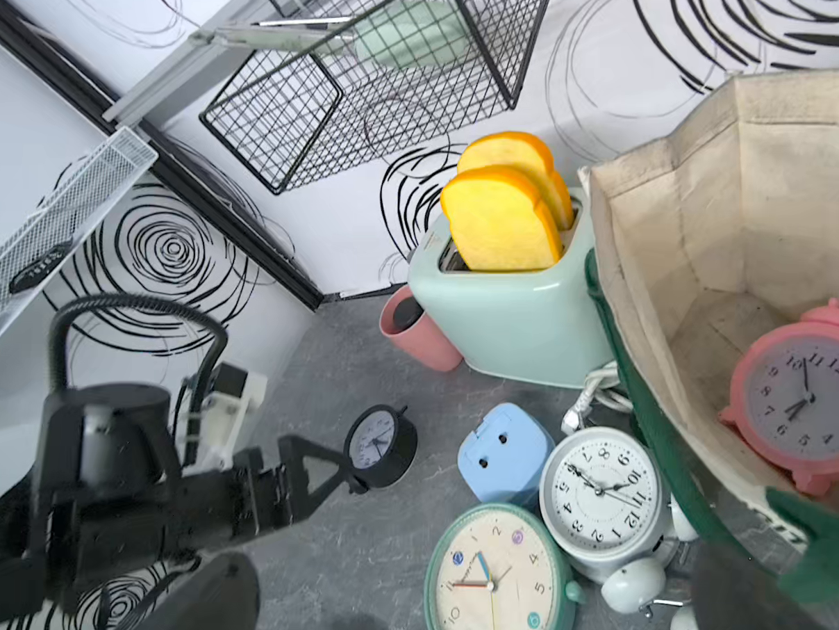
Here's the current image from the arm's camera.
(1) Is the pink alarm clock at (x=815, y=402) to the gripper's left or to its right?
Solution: right
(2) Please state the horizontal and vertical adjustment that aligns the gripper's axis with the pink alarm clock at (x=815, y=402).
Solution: right by 10.0 in, down by 5.0 in
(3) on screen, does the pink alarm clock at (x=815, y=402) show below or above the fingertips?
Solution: above
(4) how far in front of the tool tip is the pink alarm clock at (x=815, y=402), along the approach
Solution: ~8.7 in
